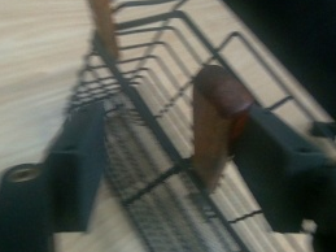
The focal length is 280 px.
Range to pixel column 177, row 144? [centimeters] About 31.2 cm.
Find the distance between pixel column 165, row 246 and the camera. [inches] 9.8 in.
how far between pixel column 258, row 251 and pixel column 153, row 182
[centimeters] 17.1 cm
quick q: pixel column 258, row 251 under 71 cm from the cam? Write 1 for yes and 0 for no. 1
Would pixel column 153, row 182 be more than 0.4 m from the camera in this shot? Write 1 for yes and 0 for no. 0
